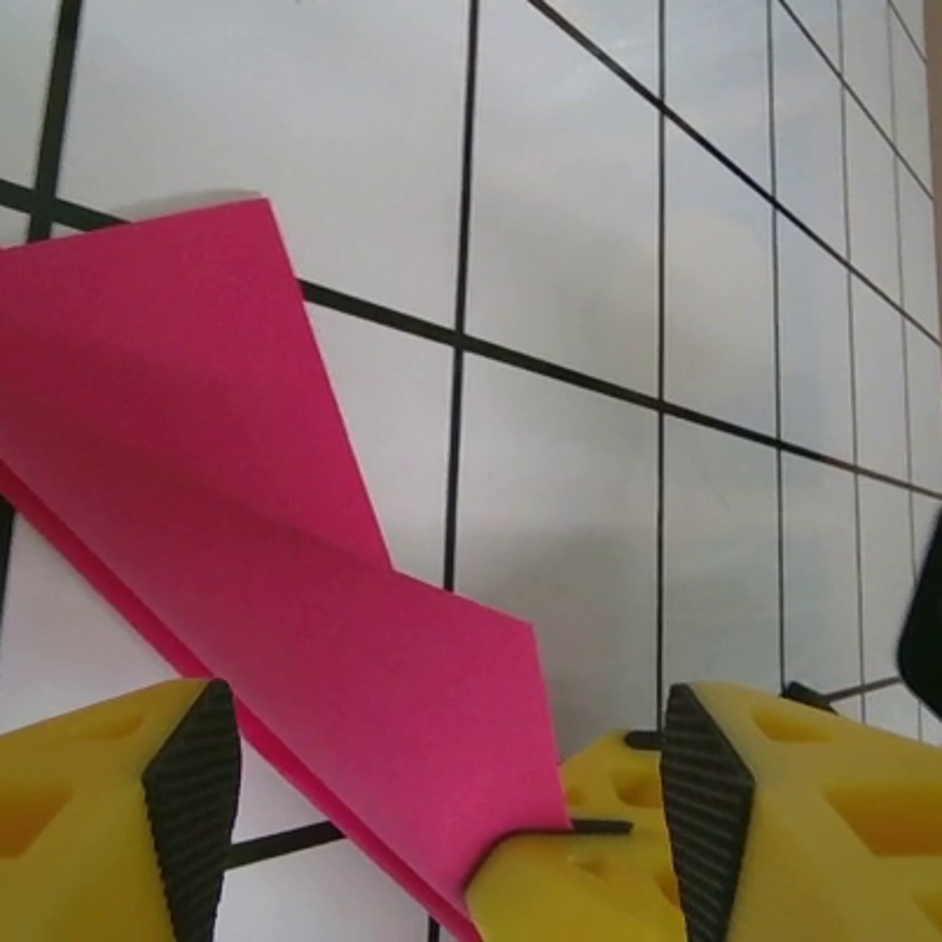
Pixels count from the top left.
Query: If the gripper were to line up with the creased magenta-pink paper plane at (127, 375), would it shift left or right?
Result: left
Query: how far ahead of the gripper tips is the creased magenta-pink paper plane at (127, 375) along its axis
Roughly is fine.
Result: 6cm
